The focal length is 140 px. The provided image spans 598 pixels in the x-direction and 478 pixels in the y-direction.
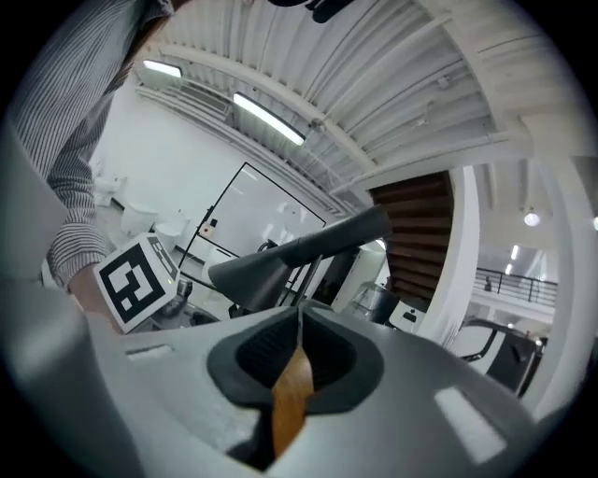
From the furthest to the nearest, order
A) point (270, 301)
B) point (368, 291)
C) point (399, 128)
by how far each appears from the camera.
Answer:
point (368, 291)
point (399, 128)
point (270, 301)

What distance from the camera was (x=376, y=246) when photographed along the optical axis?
3.823m

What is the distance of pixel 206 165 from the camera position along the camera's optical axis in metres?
2.460

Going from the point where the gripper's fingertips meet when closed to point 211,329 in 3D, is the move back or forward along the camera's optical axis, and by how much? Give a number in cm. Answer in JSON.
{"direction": "back", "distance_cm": 3.5}

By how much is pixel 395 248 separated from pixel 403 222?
593 mm

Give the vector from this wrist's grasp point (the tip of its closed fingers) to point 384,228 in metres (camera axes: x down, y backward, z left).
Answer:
(-0.065, -0.051, -0.110)

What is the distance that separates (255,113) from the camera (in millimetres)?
1540

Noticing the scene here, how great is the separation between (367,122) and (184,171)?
11.091 ft

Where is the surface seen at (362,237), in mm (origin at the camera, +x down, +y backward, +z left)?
(-1, -167, -77)

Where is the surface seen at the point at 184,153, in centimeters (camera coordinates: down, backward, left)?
(-181.3, -223.1, 246.8)

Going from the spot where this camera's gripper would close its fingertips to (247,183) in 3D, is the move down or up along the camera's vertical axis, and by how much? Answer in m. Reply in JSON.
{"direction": "up", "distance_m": 0.629}

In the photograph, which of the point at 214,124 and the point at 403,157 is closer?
the point at 403,157

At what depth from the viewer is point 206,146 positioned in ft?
7.891

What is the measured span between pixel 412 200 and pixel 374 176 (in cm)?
70.3

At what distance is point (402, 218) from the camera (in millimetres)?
2073

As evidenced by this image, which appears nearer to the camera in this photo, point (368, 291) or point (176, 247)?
point (368, 291)

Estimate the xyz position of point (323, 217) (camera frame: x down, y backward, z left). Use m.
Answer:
(-0.555, -3.601, -0.606)

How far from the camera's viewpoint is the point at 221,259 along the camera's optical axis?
2284mm

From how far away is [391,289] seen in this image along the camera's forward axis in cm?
274.1

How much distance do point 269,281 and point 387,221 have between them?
0.590ft

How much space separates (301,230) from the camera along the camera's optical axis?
1.705 m

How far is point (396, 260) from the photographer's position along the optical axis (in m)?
2.494

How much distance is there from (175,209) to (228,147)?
1754 mm

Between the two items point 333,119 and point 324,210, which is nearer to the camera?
point 333,119

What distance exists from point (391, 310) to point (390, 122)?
2.611 m

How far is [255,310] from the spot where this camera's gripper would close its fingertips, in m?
0.120

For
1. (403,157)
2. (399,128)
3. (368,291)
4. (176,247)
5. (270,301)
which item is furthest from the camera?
(176,247)
